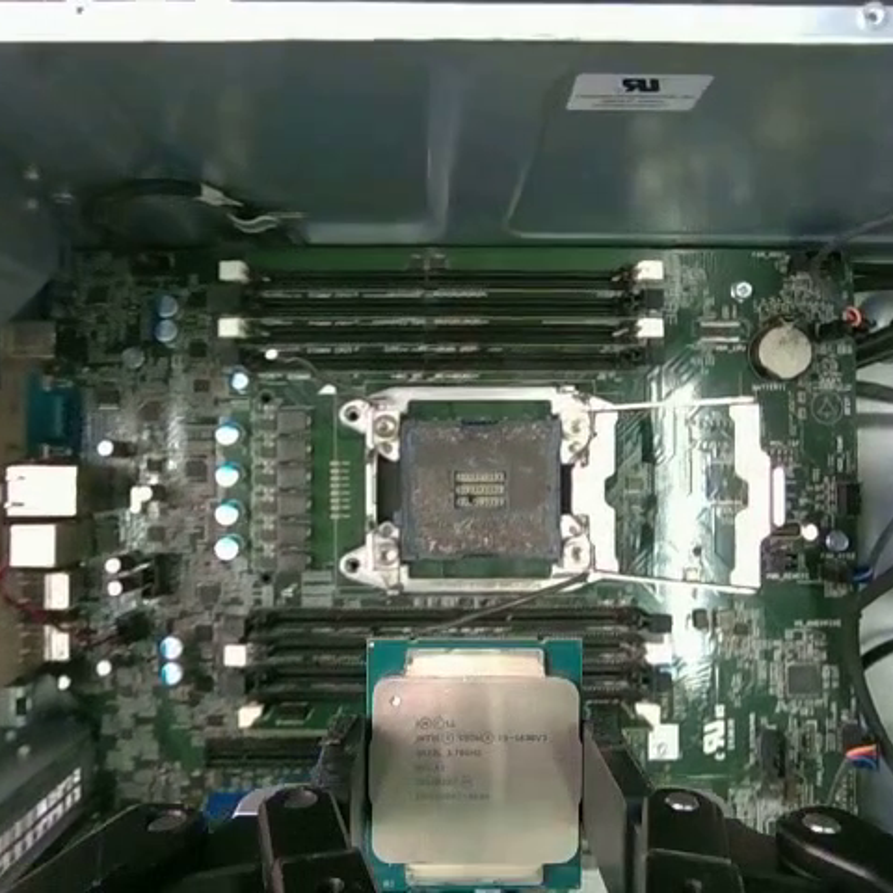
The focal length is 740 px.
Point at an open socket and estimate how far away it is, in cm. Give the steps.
Location: (479, 488)
Opposite edges: (367, 490), (784, 490)
Size in pixels = 784 - 367 = 417 px
Physical size: about 13.9 cm
Depth = focal length * physical size / size in pixels = 740 * 13.9 / 417 = 24.7 cm
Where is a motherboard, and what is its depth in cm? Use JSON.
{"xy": [713, 614], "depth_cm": 27.4}
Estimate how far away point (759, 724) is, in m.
0.275
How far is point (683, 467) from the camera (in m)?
0.276
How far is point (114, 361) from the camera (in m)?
0.273
